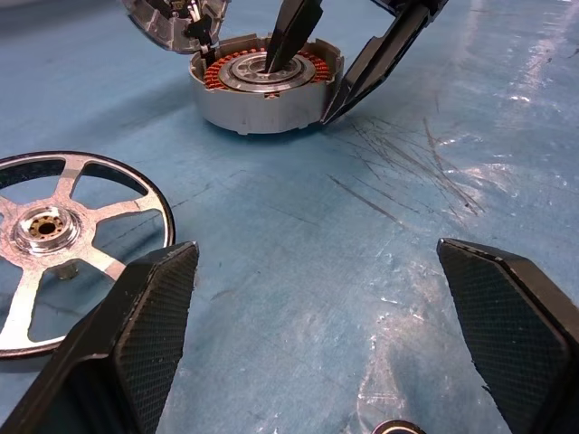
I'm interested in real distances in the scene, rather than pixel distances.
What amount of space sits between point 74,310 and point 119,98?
182 mm

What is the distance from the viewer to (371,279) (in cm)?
14.0

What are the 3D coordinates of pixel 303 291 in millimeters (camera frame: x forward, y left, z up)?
(136, -5, -27)

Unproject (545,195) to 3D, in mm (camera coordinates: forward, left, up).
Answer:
(175, -127, 13)

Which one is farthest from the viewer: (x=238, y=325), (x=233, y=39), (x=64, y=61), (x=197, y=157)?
(x=64, y=61)

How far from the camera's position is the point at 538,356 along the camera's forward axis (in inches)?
2.51

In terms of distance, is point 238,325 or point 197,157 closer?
point 238,325

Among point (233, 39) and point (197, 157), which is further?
point (233, 39)

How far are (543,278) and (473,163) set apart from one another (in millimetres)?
139

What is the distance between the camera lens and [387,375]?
11.3 cm

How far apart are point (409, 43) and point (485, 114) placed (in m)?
0.081

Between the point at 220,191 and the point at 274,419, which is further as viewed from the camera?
the point at 220,191

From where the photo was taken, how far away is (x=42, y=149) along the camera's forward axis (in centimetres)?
21.0

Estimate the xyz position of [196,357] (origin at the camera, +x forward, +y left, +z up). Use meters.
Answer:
(0.117, 0.031, -0.045)

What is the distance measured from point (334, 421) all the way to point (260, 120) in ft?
0.505

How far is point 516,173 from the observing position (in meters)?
0.188

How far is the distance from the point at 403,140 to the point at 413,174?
0.107ft

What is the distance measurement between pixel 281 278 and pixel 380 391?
0.053m

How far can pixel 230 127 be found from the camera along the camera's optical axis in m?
0.208

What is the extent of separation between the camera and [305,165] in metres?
0.195

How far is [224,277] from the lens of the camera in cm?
14.1

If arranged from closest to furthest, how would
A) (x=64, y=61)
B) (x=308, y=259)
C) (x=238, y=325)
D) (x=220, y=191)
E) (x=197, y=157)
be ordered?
(x=238, y=325)
(x=308, y=259)
(x=220, y=191)
(x=197, y=157)
(x=64, y=61)

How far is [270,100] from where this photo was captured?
0.634 ft
